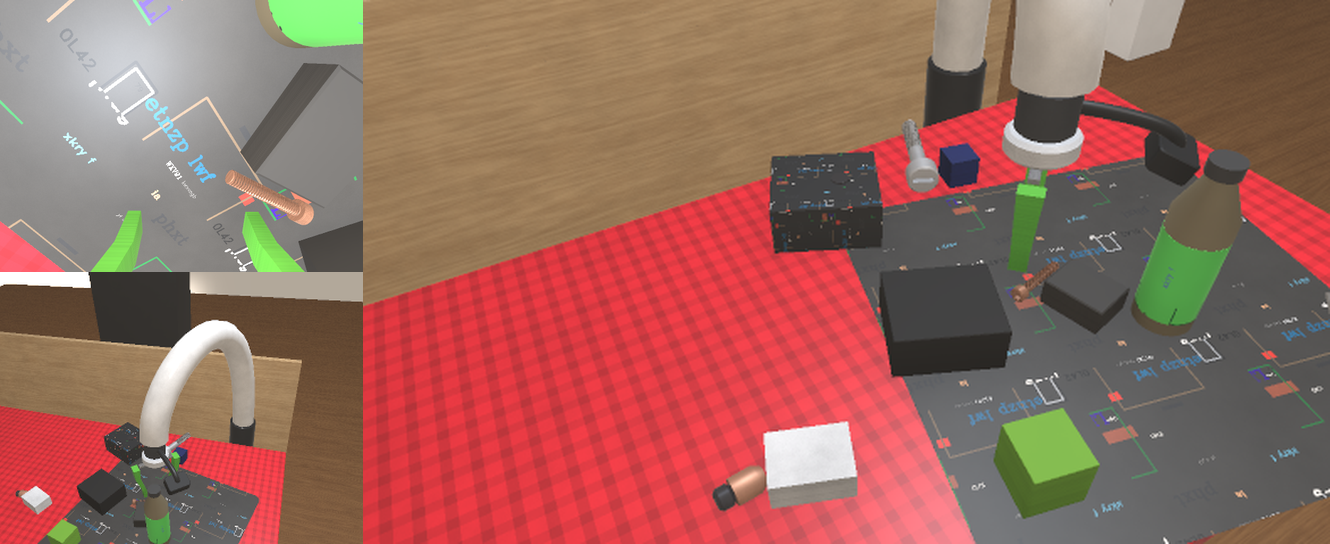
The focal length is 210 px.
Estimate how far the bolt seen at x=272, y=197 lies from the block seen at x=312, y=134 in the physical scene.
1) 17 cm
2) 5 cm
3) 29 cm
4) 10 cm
2)
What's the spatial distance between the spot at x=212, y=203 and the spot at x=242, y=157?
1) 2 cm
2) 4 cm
2)
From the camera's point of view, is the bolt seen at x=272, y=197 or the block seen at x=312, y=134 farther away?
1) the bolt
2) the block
1)
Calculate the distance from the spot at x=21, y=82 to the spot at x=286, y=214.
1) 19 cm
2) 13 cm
1)
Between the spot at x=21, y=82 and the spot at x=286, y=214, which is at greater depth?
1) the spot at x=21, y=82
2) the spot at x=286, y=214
2)
